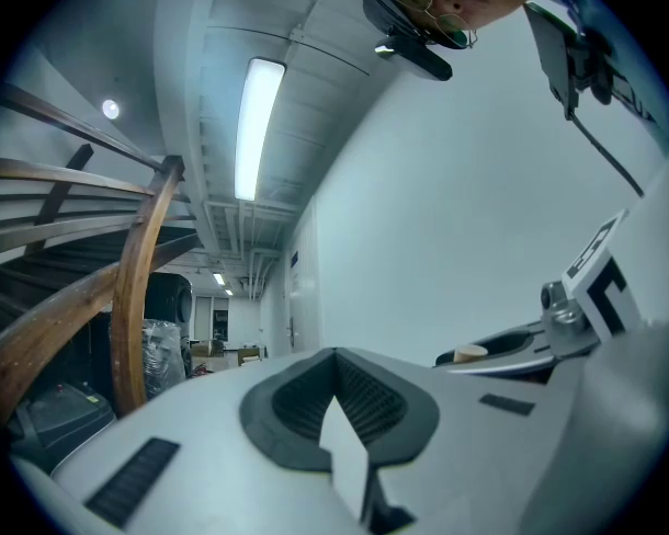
Tell which is farther away: the spot at pixel 384,175 or the spot at pixel 461,275.
=> The spot at pixel 384,175.
depth of the spot at pixel 365,268
[millimetres]
=> 697 millimetres.
By what amount is the spot at pixel 262,219 deeper than the spot at pixel 460,201, in millimetres?
=> 1668 millimetres.
Is the separation between the spot at pixel 194,212 and the camera under 1000 millimetres? Yes or no?
=> No.
